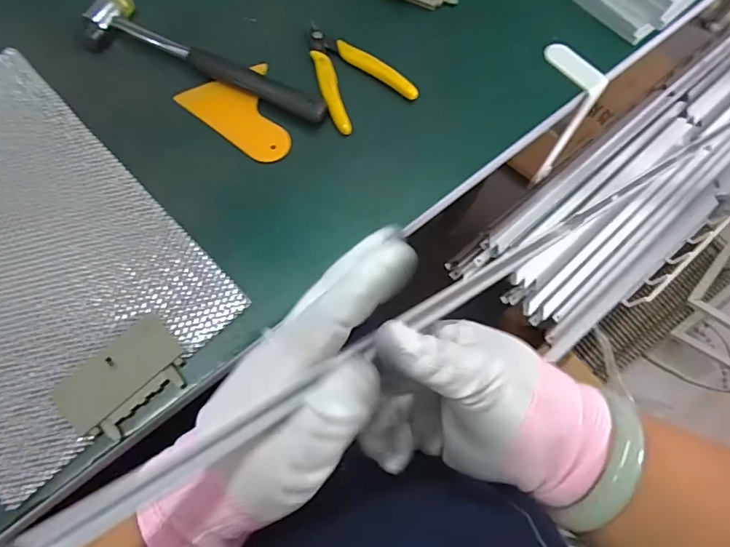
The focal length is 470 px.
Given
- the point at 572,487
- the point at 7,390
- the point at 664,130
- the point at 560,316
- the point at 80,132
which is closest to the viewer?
the point at 572,487

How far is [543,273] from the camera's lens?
0.555 m

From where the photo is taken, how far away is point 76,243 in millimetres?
361

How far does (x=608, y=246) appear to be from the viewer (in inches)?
22.56

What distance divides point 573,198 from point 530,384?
16.20 inches

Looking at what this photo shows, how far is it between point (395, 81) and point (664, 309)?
0.516m

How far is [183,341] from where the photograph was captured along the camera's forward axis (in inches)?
13.53

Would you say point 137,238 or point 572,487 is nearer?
point 572,487

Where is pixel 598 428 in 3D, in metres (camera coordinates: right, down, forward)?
(0.110, 0.073, 0.226)

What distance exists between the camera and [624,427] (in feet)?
0.763

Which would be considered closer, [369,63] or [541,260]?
[369,63]

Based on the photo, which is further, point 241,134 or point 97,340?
point 241,134

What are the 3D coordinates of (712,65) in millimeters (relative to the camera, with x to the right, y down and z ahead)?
(463, -278, 643)

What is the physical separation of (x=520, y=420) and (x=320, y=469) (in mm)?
94

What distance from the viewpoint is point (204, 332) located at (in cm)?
34.9

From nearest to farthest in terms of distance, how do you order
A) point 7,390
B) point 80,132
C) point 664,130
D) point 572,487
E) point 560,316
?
1. point 572,487
2. point 7,390
3. point 80,132
4. point 560,316
5. point 664,130

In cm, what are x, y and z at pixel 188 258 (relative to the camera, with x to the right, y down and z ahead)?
(-13.7, -1.2, 36.3)

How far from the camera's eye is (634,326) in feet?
2.216

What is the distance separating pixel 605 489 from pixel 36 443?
345 millimetres

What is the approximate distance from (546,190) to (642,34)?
0.615 feet

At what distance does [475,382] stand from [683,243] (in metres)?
0.530

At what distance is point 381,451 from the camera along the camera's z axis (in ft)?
0.785

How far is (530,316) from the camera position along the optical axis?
54.5 centimetres
